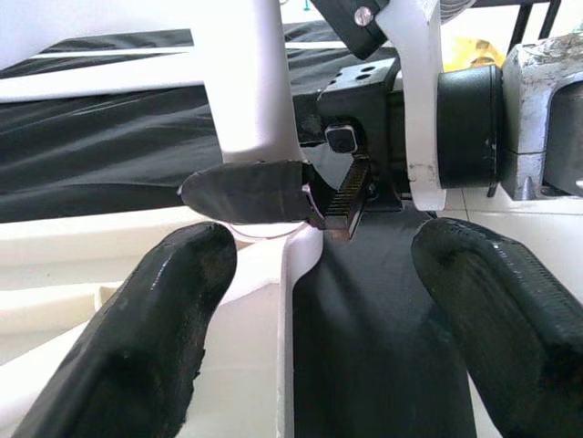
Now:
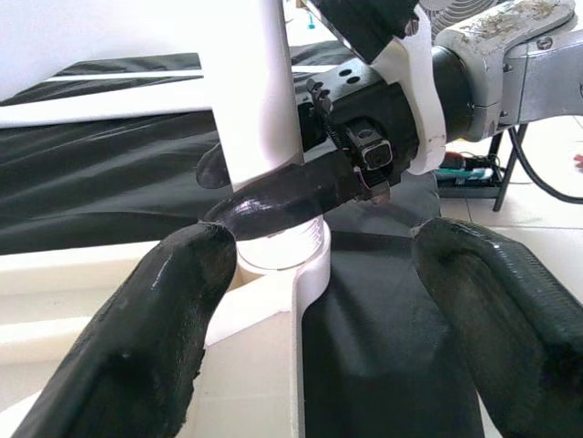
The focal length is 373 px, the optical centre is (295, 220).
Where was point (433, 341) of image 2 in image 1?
[426, 308]
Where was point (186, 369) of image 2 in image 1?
on the gripper
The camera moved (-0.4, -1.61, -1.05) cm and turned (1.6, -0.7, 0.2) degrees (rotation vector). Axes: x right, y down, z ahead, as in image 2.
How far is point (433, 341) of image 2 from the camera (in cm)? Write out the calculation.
In image 1: (426, 308)
Lens distortion: small
With the camera's turn undone = (426, 308) rotated by (-1.6, 0.7, -0.2) degrees = (432, 319)
Shift in y = 319 − 341 = -22 px
Pixels from centre = 319 − 220 = 99 px
Depth = (focal length × move down − pixels from centre × move ahead) ÷ shift = (373 × (-1.61) − 99 × (-1.05)) ÷ (-22) = (-600.53 − (-103.95)) ÷ (-22) = -496.58 ÷ (-22) = 22.6 cm
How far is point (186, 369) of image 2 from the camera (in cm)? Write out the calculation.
In image 1: it moves with the camera, so can't triangulate
Depth by eye ≈ 7.2 cm
